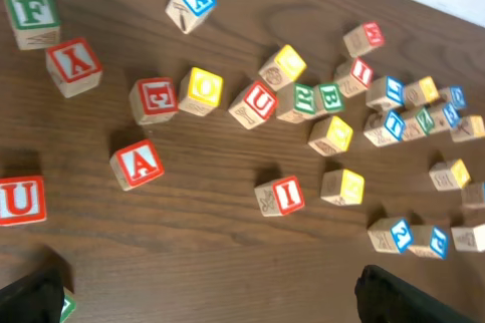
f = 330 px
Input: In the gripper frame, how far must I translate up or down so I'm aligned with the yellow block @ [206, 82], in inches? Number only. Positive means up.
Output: 0.6
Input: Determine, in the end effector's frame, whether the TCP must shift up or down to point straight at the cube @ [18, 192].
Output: down
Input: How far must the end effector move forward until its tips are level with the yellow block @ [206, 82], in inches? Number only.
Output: 8.6
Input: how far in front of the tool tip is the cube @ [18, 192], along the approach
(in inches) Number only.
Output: 4.4
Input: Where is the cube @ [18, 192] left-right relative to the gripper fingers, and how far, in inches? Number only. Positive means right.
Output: -4.8
